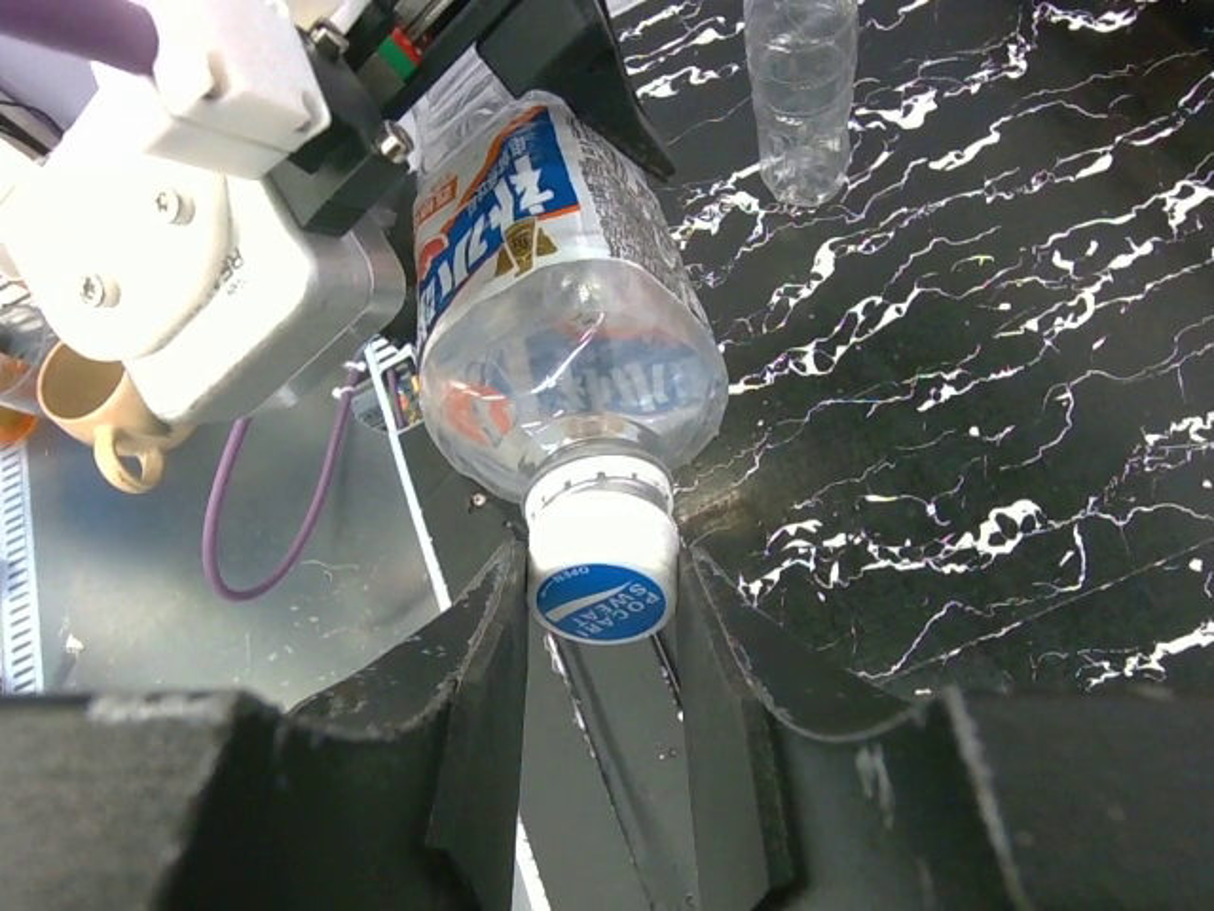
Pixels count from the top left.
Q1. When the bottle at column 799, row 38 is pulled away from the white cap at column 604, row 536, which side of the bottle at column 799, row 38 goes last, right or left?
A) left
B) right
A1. A

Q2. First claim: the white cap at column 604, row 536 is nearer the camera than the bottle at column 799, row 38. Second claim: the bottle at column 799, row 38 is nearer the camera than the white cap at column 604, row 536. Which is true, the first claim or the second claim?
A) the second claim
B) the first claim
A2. B

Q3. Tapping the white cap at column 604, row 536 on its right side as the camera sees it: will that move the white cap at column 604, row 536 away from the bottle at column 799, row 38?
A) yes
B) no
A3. A

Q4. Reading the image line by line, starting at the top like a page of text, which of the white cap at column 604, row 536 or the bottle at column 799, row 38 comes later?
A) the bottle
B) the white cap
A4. B

